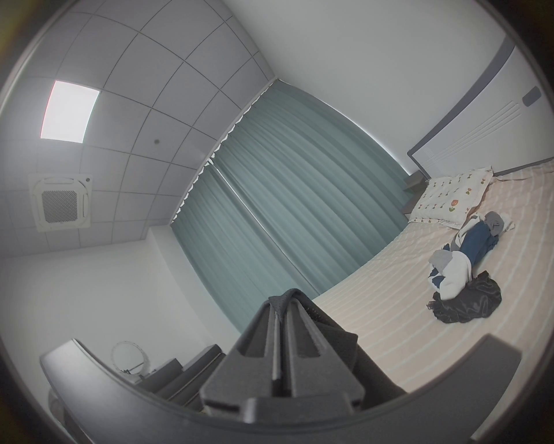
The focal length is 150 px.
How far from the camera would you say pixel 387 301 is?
602mm

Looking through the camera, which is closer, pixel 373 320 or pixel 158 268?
pixel 373 320

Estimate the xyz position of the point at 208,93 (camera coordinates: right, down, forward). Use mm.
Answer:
(-840, -1584, 1396)

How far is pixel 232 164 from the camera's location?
2.080 meters

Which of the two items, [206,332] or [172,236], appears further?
[172,236]

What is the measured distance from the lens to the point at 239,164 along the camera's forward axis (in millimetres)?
2038

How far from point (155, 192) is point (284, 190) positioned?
2044mm

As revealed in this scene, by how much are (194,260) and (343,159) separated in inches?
111.65

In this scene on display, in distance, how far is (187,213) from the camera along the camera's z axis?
2.521 m

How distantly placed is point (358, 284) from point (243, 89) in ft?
8.695

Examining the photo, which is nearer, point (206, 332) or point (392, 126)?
point (392, 126)

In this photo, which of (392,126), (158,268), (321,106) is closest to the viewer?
(392,126)

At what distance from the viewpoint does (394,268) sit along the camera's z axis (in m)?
0.780

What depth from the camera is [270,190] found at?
6.156 feet

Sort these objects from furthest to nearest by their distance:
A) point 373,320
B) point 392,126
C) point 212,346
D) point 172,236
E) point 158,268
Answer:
1. point 172,236
2. point 158,268
3. point 212,346
4. point 392,126
5. point 373,320

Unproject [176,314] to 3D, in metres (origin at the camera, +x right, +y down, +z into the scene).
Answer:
(-1.556, 1.434, 1.814)

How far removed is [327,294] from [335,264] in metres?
0.440

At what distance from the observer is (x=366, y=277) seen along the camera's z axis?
3.268 ft

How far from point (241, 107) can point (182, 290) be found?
3.040 meters

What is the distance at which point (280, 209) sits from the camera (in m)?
1.840

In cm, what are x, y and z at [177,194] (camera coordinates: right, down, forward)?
(-178.8, -48.7, 236.0)

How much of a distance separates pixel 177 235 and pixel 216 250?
3.779 ft

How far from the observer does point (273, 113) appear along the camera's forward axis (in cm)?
180.9
